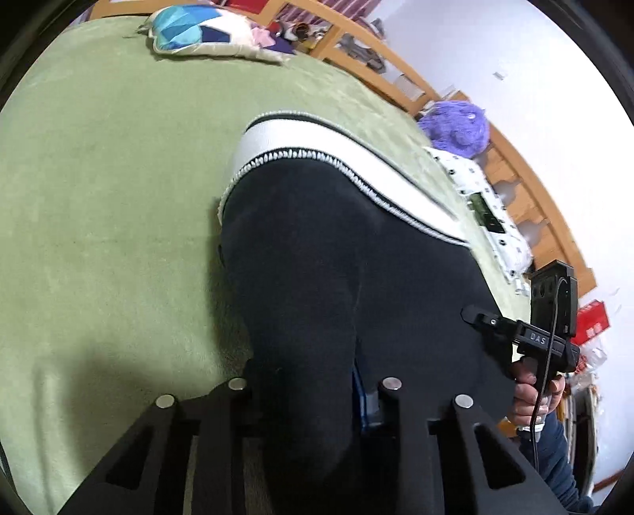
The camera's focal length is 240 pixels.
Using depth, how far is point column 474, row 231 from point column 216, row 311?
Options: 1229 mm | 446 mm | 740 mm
740 mm
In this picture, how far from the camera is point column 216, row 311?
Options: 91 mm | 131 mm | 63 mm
131 mm
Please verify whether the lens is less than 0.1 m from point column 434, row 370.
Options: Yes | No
No
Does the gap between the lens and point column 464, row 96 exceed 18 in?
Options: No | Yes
Yes
